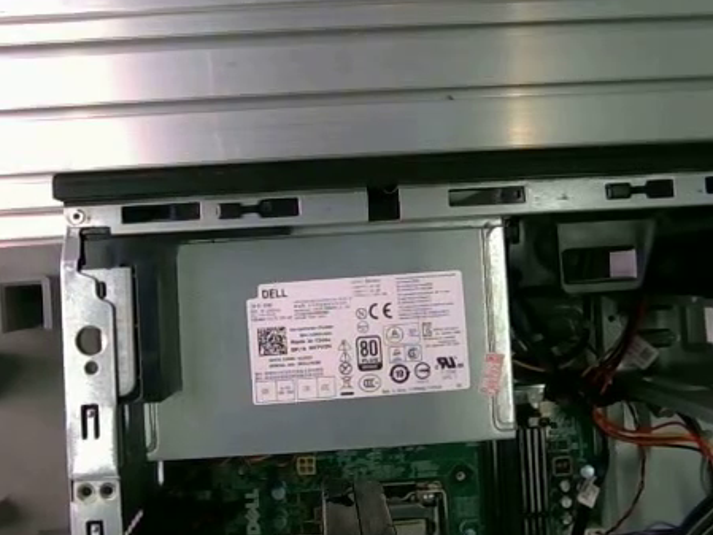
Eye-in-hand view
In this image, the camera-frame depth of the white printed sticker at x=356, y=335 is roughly 0.223m.
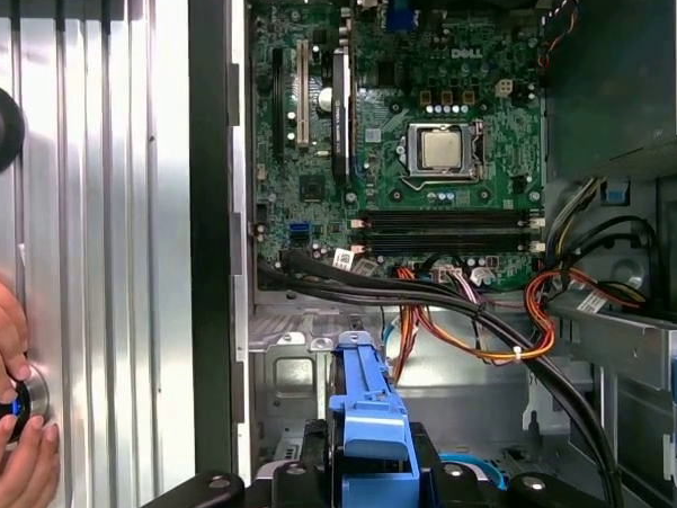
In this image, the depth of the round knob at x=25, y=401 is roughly 0.378m.
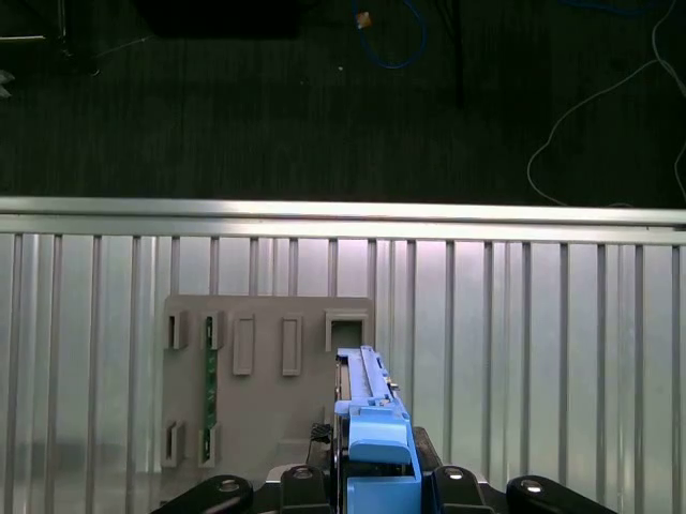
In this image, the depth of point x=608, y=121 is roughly 1.291m.
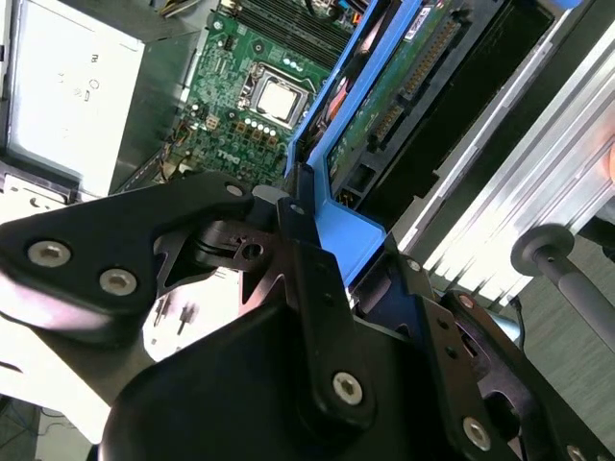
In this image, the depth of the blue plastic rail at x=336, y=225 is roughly 0.131m.
